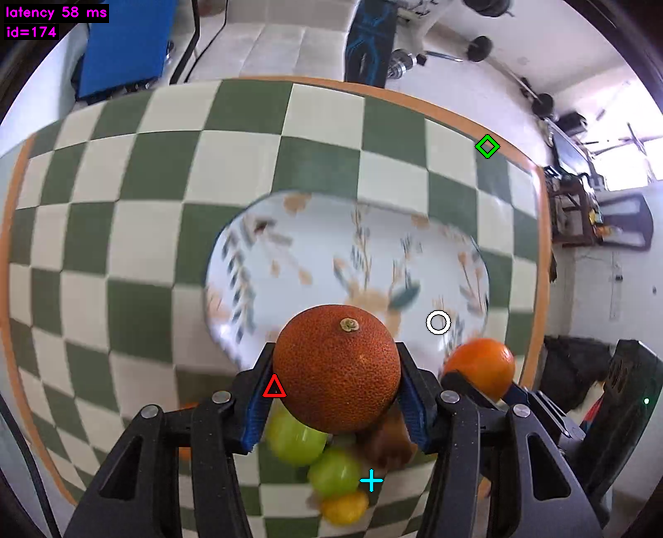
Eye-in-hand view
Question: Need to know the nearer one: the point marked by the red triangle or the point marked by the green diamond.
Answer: the point marked by the red triangle

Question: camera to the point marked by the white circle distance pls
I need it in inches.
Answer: about 9.9 inches

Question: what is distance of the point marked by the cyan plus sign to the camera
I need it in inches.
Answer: about 9.9 inches

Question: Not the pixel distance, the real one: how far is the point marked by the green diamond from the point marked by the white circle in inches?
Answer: about 10.3 inches

